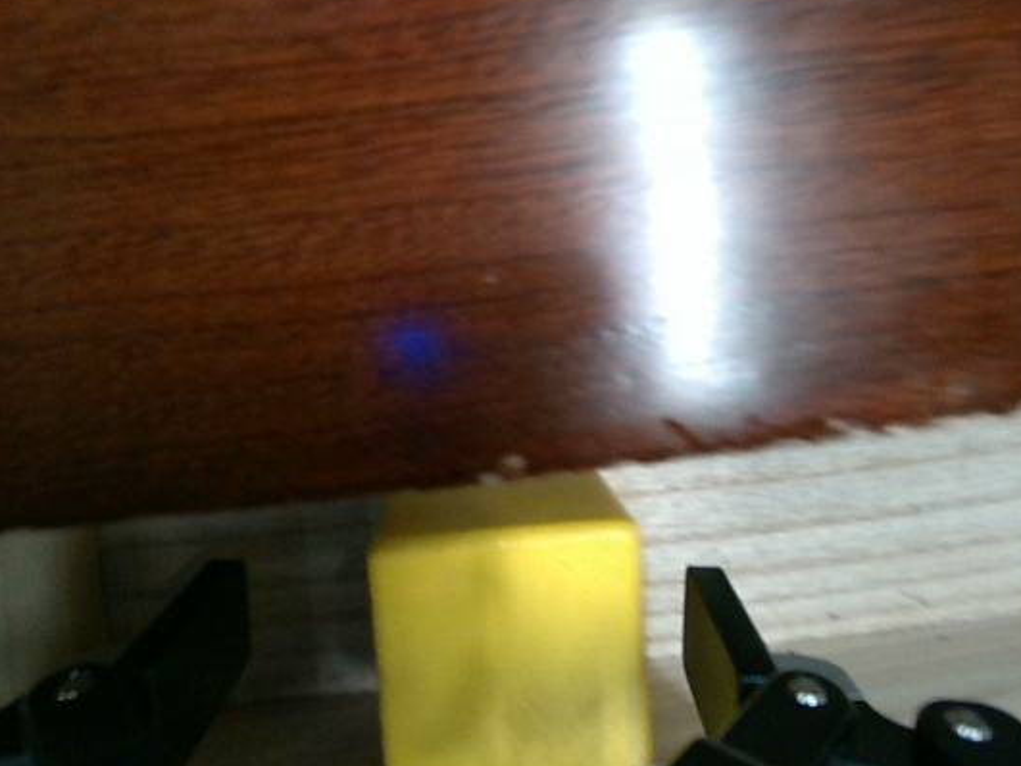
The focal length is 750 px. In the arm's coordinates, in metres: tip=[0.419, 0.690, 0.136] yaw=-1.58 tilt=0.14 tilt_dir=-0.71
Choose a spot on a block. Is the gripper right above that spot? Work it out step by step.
Block: at (508, 618)
Going straight down, the gripper lands at: (473, 583)
Error right in the picture ≈ 0.006 m
Error up in the picture ≈ 0.005 m (measured in the arm's xy plane; from this camera angle, the point appears below the landing spot)
Picture right, in the arm's axes = (cos(yaw), sin(yaw)) = (cos(-1.58), sin(-1.58)) = (-0.009, -1.000)
Picture up, in the arm's axes = (-sin(yaw), cos(yaw)) = (1.000, -0.009)
Move = error right * picture right + error up * picture up = 0.006 * (-0.009, -1.000) + 0.005 * (1.000, -0.009) = (0.005, -0.006) m
Target = tip + move = (0.419, 0.690) + (0.005, -0.006) = (0.424, 0.684) m
Length of the move = sqrt(0.005^2 + (-0.006)^2) = 0.008 m
Lined up (within 0.02 m)? 0.008 < 0.02, so yes
